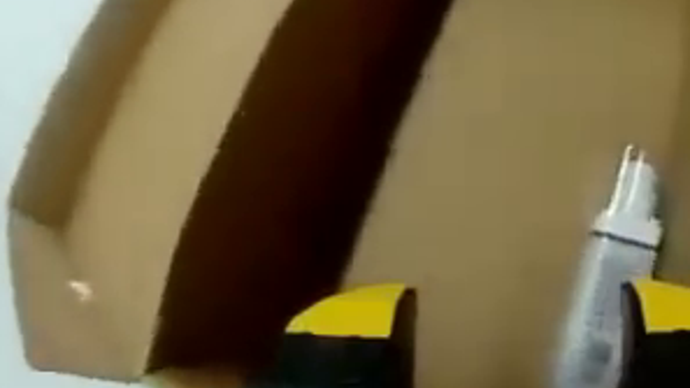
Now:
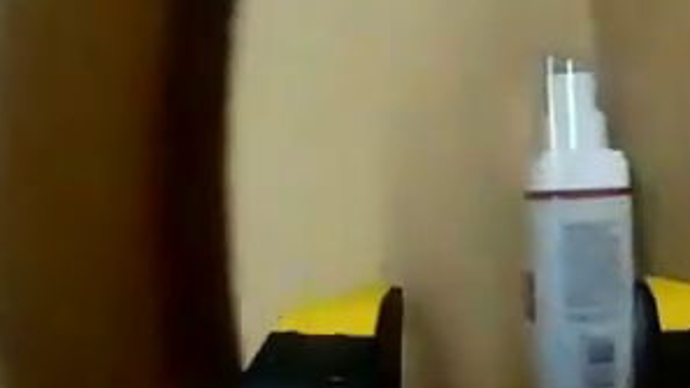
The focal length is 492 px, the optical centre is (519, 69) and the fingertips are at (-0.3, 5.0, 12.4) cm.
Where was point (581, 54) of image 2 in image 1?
[655, 152]
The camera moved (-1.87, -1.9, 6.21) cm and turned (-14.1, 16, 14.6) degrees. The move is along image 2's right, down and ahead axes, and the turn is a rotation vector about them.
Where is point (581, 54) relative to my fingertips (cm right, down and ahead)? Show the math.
In image 1: (655, 152)
Lens distortion: too large to triangulate
Depth by eye ≈ 16.8 cm
Right of the camera = (x - centre x) × depth / focal length = (581 - 519) × 16.8 / 492 = 2.1 cm
Down from the camera = (y - centre y) × depth / focal length = (54 - 69) × 16.8 / 492 = -0.5 cm
Offset = (right, down, depth) - fingertips = (2.1, -0.5, 16.8) - (-0.3, 5.0, 12.4) = (2.4, -5.5, 4.4) cm
If I closed now, would that point be between the fingertips? no
